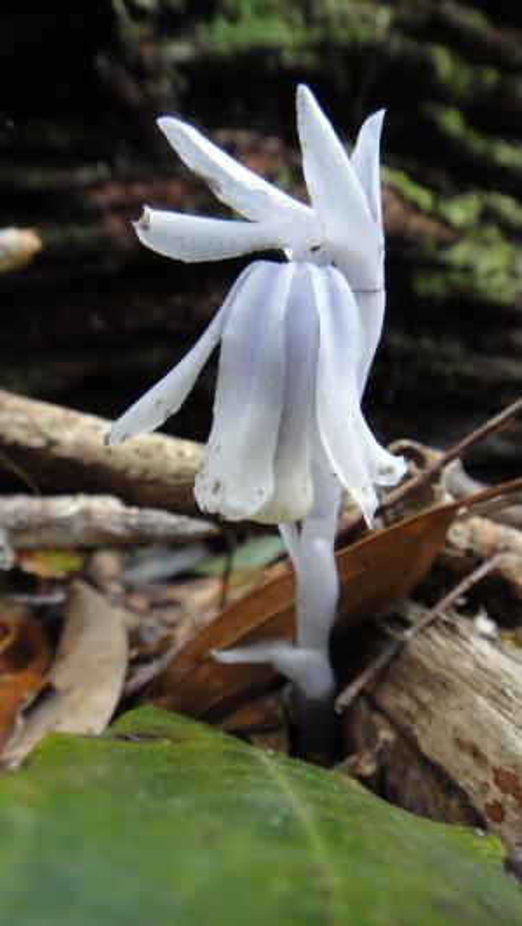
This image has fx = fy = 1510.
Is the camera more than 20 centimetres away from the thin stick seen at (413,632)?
No

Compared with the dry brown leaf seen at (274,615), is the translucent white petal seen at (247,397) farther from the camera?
No

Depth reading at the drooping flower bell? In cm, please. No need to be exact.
Somewhere near 10 centimetres.

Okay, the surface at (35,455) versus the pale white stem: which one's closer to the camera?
Looks like the pale white stem.

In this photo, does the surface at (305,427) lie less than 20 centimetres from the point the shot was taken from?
Yes

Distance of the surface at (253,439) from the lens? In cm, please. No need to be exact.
I'd say 10 centimetres.

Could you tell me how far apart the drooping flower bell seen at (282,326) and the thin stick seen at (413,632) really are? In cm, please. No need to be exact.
My estimate is 3 centimetres.

